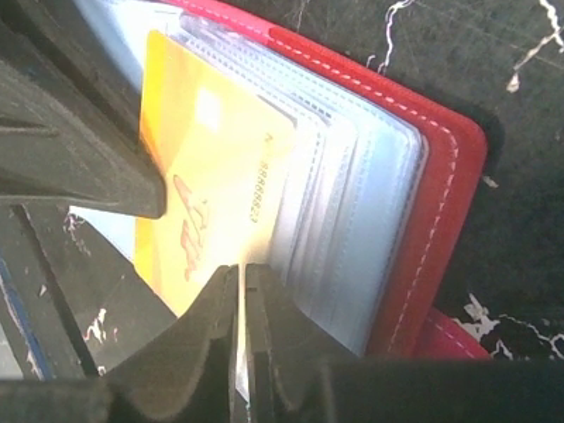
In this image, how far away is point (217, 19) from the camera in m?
0.148

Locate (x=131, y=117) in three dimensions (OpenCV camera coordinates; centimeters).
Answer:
(-4.3, -2.7, 17.1)

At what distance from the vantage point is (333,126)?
4.68 inches

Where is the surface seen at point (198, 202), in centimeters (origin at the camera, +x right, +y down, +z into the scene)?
(-2.2, -0.2, 15.6)

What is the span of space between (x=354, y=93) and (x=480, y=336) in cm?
5.3

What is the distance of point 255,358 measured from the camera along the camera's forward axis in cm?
9.0

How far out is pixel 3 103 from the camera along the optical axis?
0.161m

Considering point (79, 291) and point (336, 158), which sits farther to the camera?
point (79, 291)

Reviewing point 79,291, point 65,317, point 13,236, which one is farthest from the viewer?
point 13,236

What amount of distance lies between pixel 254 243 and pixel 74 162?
0.197 ft

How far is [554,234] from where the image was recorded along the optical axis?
0.341ft

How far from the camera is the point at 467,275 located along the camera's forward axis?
0.119m

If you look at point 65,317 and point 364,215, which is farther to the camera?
point 65,317

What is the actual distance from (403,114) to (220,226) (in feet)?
0.192

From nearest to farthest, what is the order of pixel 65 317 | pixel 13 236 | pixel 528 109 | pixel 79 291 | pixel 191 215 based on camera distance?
pixel 528 109, pixel 191 215, pixel 79 291, pixel 65 317, pixel 13 236

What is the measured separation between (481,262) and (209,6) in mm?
89

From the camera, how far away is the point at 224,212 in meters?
0.149

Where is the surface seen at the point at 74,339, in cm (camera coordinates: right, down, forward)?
(-11.7, 7.1, 33.9)

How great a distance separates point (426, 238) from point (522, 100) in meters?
0.029

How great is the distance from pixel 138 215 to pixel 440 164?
9.3cm

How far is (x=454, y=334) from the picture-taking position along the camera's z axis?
12.3 centimetres

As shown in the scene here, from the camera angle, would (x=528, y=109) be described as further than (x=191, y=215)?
No

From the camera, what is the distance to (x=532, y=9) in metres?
0.096
